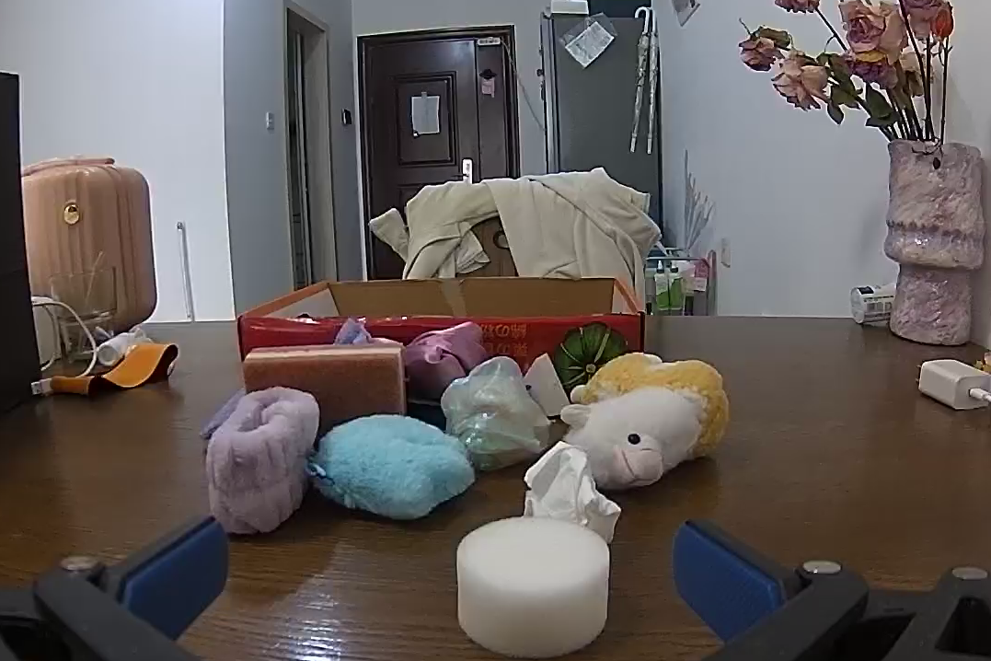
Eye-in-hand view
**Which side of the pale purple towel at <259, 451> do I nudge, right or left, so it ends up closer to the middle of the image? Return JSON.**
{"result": "left"}

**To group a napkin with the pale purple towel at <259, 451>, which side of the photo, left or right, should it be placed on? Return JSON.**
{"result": "left"}

